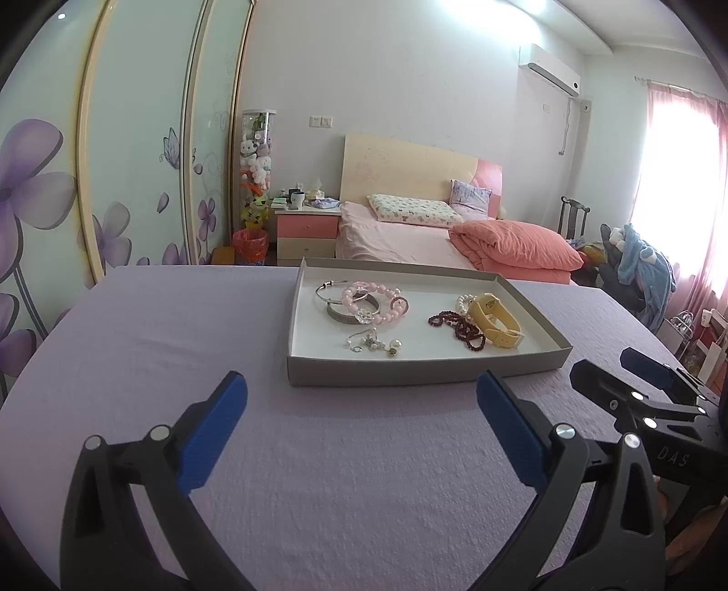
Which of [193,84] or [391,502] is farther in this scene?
[193,84]

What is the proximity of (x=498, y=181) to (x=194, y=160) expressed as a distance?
2468 mm

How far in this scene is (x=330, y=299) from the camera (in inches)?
13.51

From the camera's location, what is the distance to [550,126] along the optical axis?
81.80 inches

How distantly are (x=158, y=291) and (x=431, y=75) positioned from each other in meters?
2.487

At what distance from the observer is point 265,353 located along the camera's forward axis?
264 millimetres

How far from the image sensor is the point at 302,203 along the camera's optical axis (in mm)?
1918

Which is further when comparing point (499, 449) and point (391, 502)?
point (499, 449)

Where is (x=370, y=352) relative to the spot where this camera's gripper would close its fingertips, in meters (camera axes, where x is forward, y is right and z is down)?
(0.155, 0.008, 0.023)

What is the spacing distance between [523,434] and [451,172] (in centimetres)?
248.1

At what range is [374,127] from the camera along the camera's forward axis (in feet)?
6.363

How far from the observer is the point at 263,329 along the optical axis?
0.295 meters

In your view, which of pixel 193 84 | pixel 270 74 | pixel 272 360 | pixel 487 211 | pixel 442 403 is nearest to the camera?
pixel 442 403

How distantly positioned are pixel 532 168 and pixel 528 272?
6.000 ft

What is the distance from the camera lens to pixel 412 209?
1.890 metres

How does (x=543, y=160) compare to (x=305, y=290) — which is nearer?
(x=305, y=290)

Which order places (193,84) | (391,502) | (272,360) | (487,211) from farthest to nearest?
(487,211) > (193,84) > (272,360) > (391,502)

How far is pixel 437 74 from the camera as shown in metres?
1.746

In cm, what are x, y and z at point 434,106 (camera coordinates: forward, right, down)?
(190.1, 60.6, -159.7)

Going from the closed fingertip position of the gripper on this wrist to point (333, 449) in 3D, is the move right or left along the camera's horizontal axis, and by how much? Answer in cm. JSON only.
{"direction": "left", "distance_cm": 2.1}

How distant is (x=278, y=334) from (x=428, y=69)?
2.492 meters

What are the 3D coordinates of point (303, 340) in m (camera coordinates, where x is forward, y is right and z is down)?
(0.286, -0.062, 0.046)

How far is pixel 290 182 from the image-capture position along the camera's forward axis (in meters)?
2.040

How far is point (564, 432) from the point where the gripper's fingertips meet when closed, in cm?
9.4

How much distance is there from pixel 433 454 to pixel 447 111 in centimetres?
253.3

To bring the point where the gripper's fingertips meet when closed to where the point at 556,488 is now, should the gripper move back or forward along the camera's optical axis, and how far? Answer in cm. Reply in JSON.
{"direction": "back", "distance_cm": 9.1}

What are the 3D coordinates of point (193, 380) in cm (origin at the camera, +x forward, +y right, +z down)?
(21.4, -15.5, 7.7)
